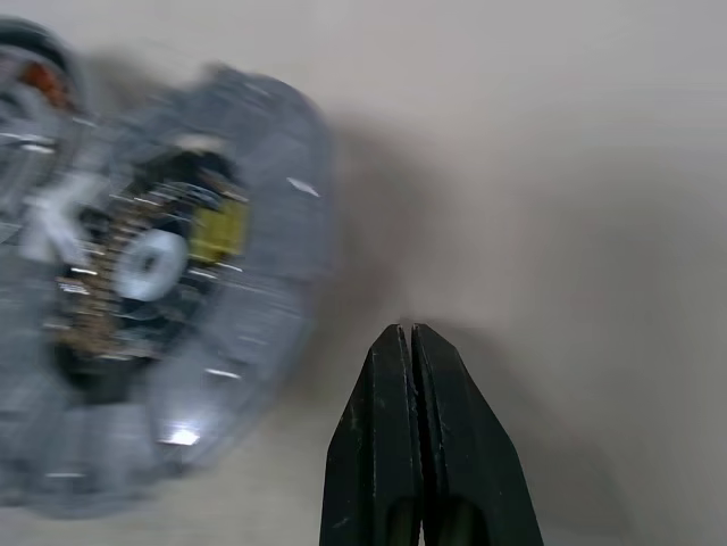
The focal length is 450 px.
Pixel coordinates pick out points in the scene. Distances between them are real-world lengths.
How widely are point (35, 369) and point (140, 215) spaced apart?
0.143 ft

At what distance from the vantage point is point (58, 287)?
11.5 cm

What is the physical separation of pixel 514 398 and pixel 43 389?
0.345 ft

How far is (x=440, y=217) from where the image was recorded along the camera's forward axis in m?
0.115

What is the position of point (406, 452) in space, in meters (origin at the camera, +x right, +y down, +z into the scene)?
(0.007, 0.026, 0.064)

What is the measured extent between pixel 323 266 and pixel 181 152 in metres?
0.056

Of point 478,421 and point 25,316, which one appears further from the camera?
point 25,316

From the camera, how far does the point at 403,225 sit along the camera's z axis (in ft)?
0.380

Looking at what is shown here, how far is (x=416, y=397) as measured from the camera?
76 mm

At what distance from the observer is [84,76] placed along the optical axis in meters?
0.139

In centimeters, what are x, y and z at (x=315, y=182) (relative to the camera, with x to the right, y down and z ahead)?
(-0.9, -1.9, 9.3)

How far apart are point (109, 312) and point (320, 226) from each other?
0.193 feet

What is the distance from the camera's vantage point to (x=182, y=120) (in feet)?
0.377

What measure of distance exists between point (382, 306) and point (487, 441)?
4.7 cm

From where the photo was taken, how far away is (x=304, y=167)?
3.72 inches

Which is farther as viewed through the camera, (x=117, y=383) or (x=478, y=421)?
(x=117, y=383)

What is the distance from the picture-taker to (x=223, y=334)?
86 mm

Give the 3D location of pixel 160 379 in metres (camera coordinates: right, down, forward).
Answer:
(-0.039, 0.021, 0.089)

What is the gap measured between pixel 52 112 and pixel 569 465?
166 millimetres

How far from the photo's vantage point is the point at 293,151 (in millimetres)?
97

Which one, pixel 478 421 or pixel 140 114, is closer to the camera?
pixel 478 421
